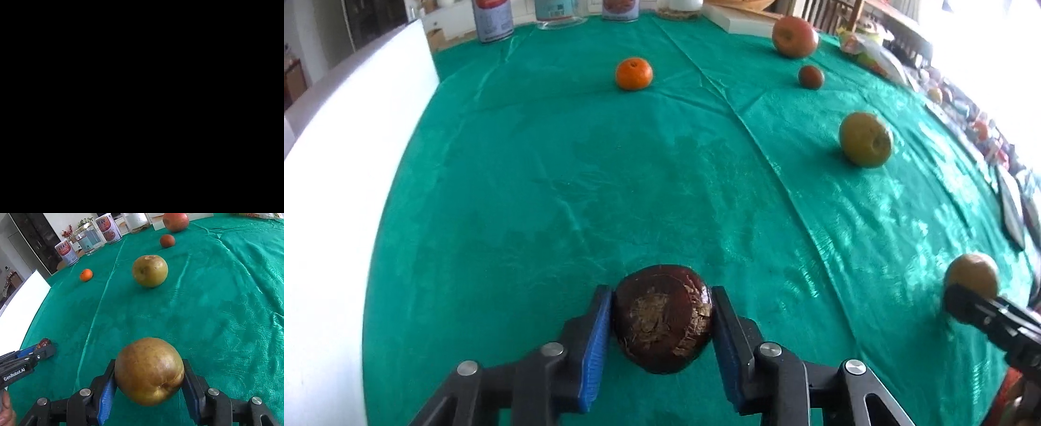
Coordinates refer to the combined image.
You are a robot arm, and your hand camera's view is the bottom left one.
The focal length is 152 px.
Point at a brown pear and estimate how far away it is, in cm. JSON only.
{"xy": [149, 371], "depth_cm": 8.3}
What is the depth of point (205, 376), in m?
0.11
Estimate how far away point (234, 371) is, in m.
0.10
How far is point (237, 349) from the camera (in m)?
0.11
